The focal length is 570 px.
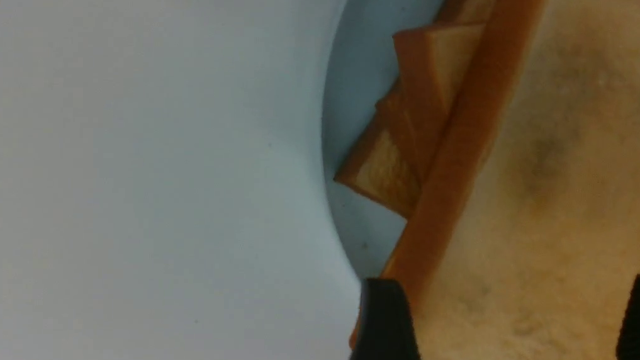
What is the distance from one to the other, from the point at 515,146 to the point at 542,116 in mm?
12

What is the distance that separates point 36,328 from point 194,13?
10.5 cm

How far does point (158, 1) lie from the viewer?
169 mm

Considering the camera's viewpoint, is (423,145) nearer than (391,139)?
Yes

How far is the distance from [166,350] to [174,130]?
0.071 meters

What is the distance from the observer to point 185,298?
0.602 ft

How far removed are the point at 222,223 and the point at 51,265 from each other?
2.06 inches

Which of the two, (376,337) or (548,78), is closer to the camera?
(376,337)

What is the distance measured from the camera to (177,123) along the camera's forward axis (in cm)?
17.6

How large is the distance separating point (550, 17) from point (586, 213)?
56 mm

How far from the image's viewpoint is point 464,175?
0.475ft

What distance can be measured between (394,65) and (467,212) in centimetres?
7.6

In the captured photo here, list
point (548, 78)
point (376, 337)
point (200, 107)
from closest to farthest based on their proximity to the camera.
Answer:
point (376, 337), point (548, 78), point (200, 107)

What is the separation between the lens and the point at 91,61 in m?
0.163

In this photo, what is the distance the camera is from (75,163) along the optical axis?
0.164m

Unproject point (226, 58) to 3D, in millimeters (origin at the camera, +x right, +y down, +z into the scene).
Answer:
(-30, -39, 180)

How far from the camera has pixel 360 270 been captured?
0.202 meters

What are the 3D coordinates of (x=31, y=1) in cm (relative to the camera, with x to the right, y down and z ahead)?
(-8.0, -4.9, 15.4)

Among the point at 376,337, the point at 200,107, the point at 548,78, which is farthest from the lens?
the point at 200,107

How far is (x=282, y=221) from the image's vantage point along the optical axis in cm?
19.5

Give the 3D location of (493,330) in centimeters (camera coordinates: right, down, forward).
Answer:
(4.6, 4.0, 15.4)

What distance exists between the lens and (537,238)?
0.513ft

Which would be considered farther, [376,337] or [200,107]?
[200,107]
